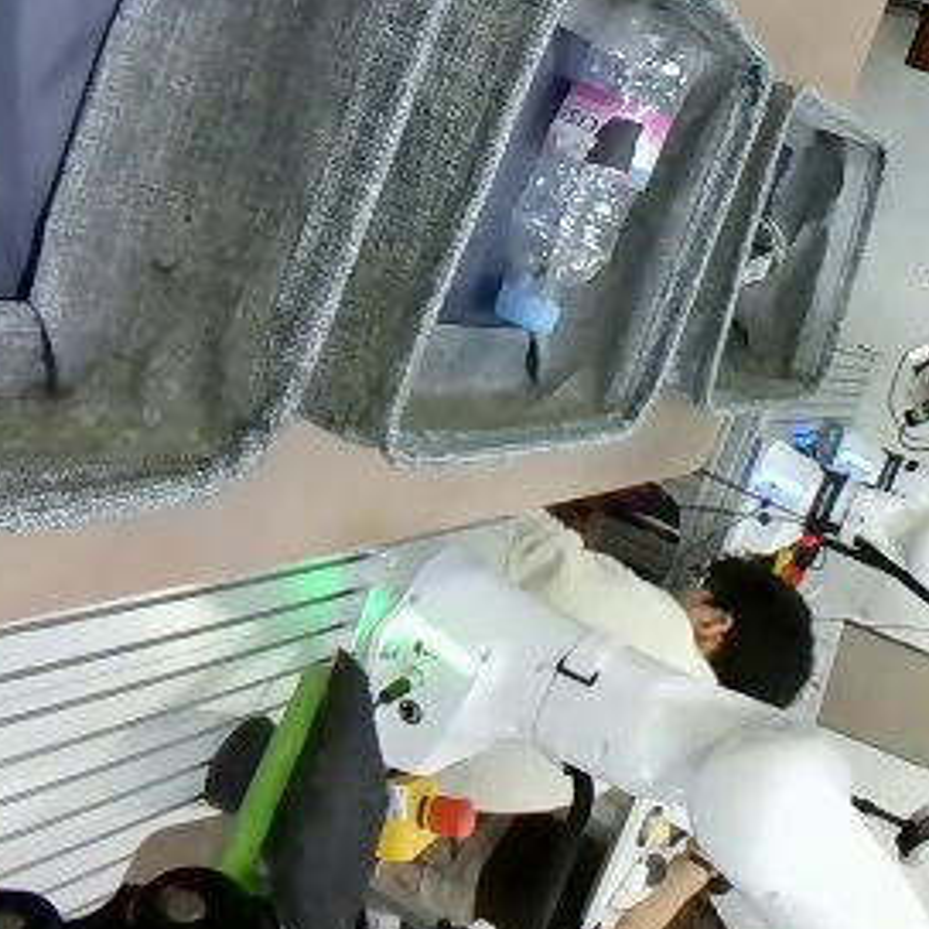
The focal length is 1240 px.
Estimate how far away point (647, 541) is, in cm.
231.7
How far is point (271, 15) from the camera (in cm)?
35.6
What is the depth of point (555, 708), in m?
0.960
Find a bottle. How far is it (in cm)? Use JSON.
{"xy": [613, 121], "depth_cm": 58.0}
